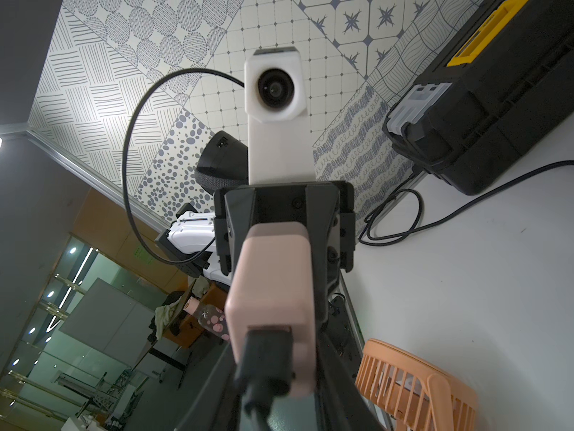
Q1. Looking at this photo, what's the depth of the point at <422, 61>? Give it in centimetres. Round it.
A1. Approx. 62 cm

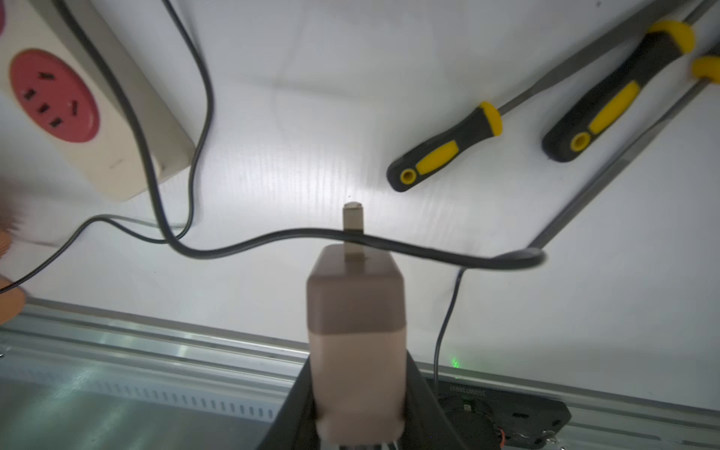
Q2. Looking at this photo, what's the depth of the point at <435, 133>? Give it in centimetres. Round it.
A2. Approx. 14 cm

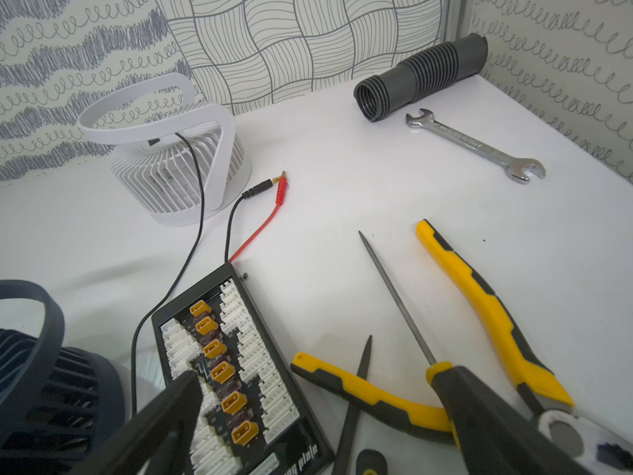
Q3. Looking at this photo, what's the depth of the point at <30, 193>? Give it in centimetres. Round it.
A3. Approx. 45 cm

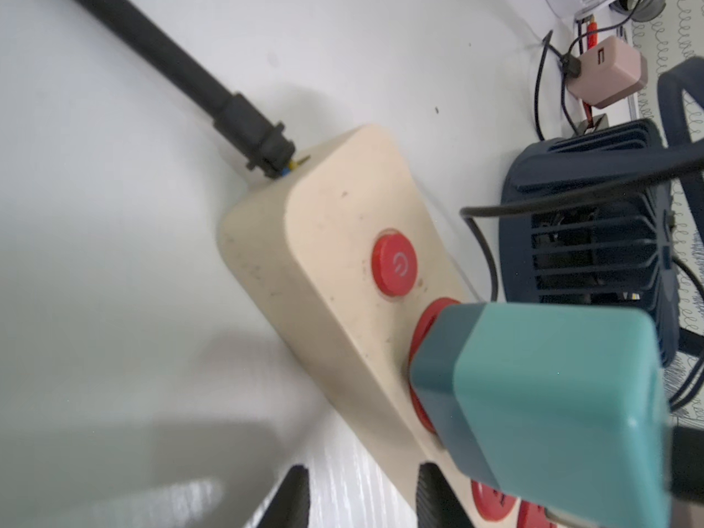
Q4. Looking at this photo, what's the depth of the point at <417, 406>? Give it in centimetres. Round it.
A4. Approx. 9 cm

